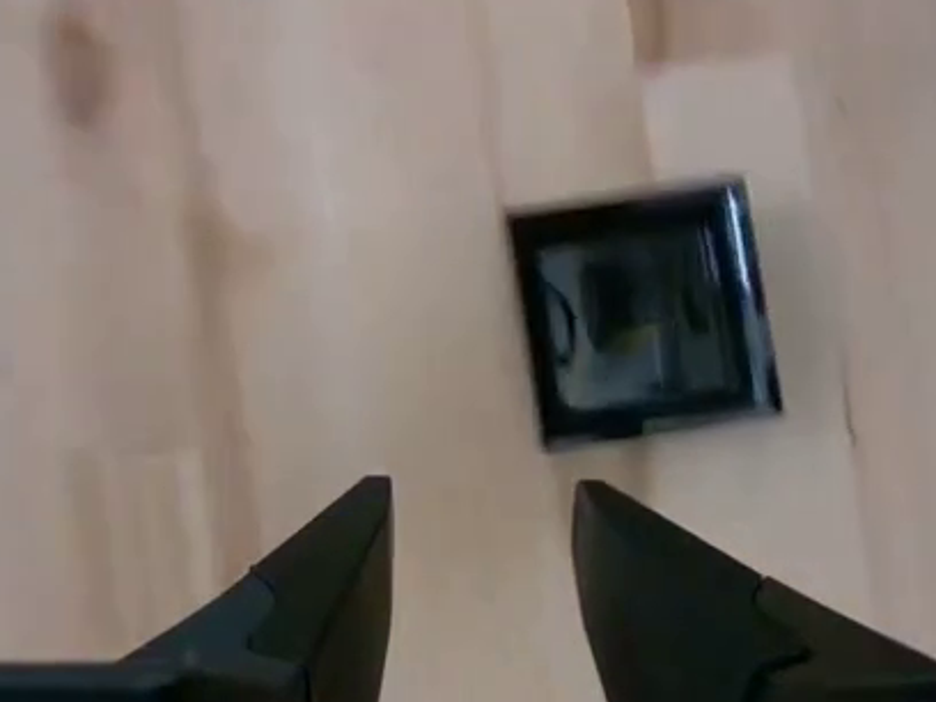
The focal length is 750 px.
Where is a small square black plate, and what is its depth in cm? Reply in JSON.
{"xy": [634, 264], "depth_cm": 20.1}
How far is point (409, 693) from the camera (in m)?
0.20
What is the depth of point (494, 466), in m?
0.21
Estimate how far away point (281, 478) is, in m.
0.21
